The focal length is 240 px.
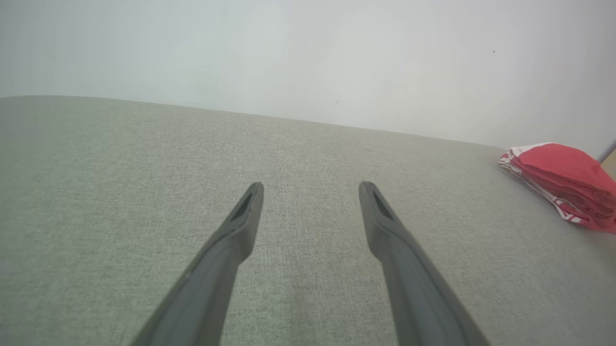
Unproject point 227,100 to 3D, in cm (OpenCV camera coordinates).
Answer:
(-19.1, -19.3, 53.9)

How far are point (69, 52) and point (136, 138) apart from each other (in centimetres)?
38.3

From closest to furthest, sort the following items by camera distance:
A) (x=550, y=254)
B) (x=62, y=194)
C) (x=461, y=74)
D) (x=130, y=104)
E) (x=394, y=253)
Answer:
1. (x=394, y=253)
2. (x=62, y=194)
3. (x=550, y=254)
4. (x=130, y=104)
5. (x=461, y=74)

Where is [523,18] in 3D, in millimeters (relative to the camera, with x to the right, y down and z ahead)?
(533, -411, 541)

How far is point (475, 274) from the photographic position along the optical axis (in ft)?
0.670

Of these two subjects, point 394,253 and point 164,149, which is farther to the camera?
point 164,149

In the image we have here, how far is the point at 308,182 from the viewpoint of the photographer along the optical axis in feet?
0.817

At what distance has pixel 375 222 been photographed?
82 millimetres

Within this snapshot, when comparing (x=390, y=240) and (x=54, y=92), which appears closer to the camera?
(x=390, y=240)

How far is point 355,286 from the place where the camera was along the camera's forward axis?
17.1 centimetres

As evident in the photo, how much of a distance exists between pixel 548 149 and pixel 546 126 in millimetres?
594

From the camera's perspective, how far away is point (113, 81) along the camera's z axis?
18.47 inches

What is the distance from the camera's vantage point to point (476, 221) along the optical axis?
0.262 m

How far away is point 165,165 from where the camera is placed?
0.227 meters

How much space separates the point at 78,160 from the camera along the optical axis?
0.691 ft

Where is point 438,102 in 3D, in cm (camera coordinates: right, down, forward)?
(35.9, -22.5, 64.1)

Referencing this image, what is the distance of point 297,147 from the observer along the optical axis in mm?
310

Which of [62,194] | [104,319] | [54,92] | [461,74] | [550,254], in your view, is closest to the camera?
[104,319]

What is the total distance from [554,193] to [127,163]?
574mm

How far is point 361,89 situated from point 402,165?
32.8 centimetres

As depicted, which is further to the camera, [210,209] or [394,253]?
[210,209]

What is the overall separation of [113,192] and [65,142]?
0.110 m

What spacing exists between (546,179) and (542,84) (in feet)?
1.800
